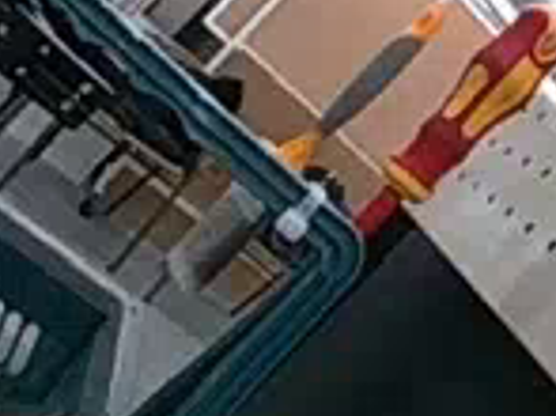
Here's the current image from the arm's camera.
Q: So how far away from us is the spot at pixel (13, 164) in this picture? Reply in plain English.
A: The spot at pixel (13, 164) is at a depth of 3131 millimetres.
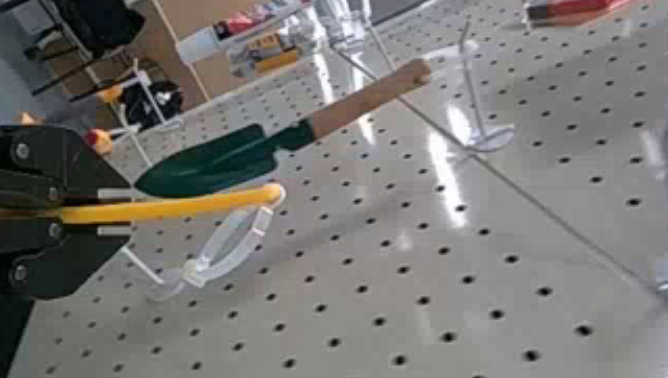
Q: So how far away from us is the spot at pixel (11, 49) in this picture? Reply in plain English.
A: The spot at pixel (11, 49) is at a depth of 2783 millimetres.
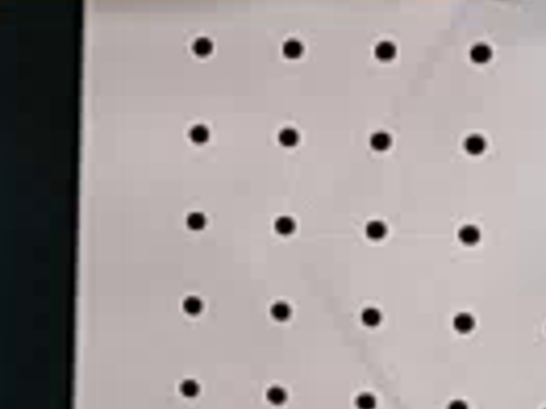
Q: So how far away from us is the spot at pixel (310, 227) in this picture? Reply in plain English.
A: The spot at pixel (310, 227) is at a depth of 319 millimetres.
